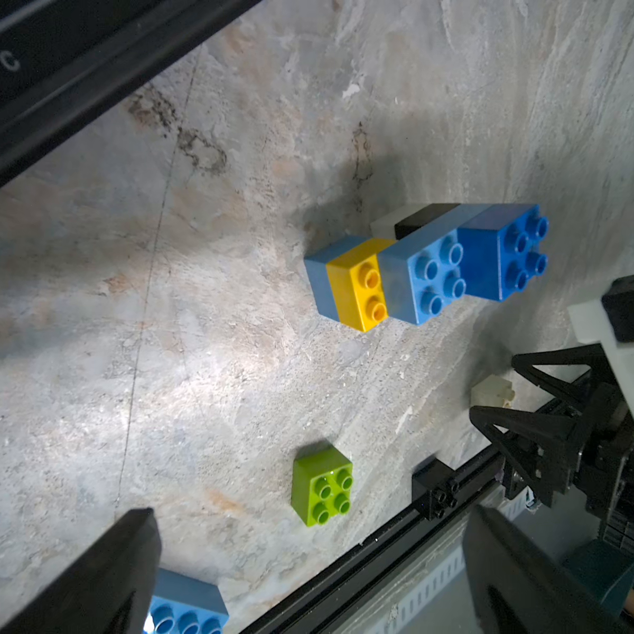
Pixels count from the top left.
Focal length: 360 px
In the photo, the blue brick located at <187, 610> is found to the left of the gripper.
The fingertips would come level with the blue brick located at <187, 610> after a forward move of 0.034 m.
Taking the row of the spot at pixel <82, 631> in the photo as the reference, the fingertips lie above it.
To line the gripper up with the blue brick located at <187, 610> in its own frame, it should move 0.060 m left and 0.109 m down.
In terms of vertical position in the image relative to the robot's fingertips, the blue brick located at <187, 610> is further down.
